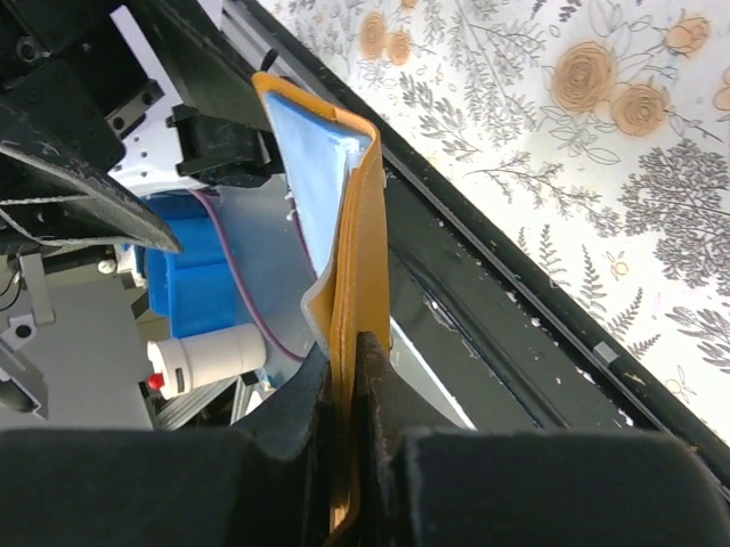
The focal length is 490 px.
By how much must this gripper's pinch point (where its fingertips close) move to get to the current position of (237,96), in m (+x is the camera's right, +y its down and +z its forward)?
(-0.050, -0.097, 0.064)

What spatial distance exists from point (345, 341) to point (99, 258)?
1418 millimetres

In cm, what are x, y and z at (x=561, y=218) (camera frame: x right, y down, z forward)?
(12.8, -3.6, 32.6)

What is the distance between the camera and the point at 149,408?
2233 millimetres

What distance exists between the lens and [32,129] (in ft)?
0.543

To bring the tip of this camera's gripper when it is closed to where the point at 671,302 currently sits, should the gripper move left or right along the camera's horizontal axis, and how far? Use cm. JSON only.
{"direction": "right", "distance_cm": 17.6}

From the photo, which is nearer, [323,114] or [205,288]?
[323,114]

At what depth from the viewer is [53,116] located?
202 millimetres

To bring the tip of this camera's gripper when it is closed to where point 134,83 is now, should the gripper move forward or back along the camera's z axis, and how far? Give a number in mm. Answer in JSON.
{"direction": "forward", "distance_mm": 89}

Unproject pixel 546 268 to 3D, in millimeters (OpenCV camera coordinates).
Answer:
(124, -3, 341)

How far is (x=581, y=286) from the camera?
32.3cm

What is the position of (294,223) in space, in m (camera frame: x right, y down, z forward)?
(-0.089, -0.062, 0.622)

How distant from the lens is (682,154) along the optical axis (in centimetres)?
26.2

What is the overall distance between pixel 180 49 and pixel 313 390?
17.8 cm

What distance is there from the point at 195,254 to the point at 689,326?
68.0cm

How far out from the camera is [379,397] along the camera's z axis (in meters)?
0.092

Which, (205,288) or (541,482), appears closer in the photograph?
(541,482)

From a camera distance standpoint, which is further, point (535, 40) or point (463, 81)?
point (463, 81)

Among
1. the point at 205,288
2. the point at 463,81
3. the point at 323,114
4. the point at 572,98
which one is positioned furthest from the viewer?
the point at 205,288

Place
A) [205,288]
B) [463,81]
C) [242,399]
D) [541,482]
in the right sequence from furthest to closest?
[242,399]
[205,288]
[463,81]
[541,482]

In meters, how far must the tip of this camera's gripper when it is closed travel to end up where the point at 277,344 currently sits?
0.593

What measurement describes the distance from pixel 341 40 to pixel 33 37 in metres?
0.342

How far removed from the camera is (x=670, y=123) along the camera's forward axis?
26.4 centimetres

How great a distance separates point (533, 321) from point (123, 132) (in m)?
0.287

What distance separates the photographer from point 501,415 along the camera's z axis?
15.49 inches

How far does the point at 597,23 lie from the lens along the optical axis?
286mm

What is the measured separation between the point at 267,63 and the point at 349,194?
1.733 feet
